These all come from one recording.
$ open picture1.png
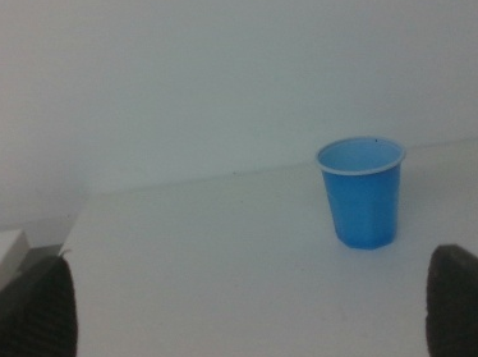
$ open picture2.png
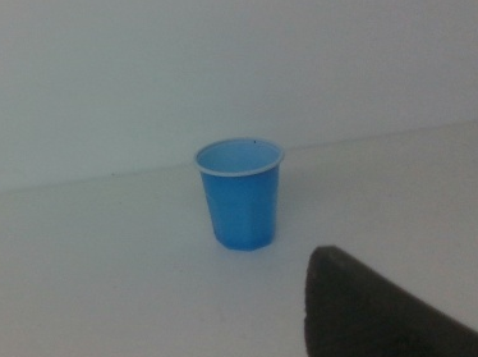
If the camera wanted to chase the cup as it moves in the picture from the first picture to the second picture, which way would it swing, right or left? left
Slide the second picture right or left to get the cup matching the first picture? right
